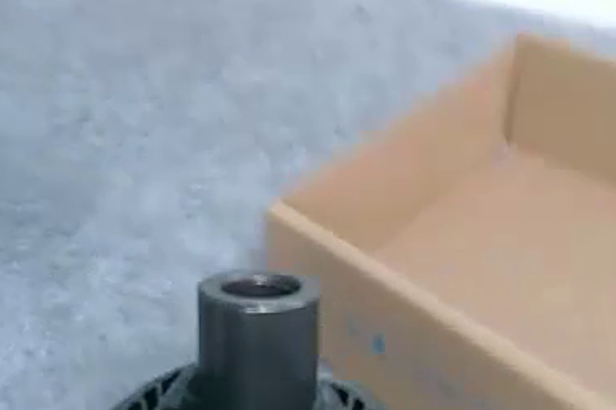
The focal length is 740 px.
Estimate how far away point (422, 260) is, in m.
0.273
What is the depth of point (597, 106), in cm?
29.1
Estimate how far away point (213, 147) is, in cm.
34.1
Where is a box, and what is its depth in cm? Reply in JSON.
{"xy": [412, 308], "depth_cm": 19.2}
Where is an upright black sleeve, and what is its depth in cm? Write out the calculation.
Position in the image: (257, 374)
Edge pixels: (202, 395), (314, 400)
Size in the image = √((314 − 202)² + (400 − 395)²) = 112 px
Real size ≈ 1.7 cm
Distance = focal length × real size / size in the image = 740 × 1.7 / 112 = 11.2 cm
